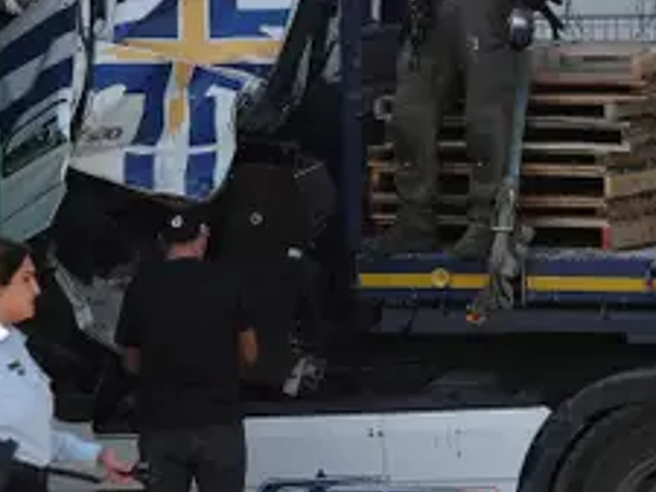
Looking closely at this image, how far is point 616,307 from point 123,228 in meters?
1.74

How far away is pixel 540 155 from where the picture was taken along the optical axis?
19.6m

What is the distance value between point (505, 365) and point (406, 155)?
84cm

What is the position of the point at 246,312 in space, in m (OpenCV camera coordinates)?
(-0.27, 0.22, 18.09)

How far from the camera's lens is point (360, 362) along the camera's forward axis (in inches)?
780

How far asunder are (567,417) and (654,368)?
36cm

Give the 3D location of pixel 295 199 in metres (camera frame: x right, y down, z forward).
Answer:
(-0.11, -0.16, 18.98)

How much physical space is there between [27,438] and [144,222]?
14.5 feet

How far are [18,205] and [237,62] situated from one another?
0.88 meters

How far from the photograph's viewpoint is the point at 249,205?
1884cm

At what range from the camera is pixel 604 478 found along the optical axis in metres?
19.4

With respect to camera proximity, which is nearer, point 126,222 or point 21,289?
point 21,289

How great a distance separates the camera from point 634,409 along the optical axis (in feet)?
63.5

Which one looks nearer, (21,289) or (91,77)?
(21,289)

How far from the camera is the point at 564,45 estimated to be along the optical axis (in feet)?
66.1

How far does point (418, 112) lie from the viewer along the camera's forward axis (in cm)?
1957

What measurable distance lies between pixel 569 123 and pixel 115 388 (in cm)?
192

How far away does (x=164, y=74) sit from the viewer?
18660 mm

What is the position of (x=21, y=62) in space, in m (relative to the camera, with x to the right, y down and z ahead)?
(-1.04, -0.62, 18.80)

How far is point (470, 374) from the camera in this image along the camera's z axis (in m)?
19.8
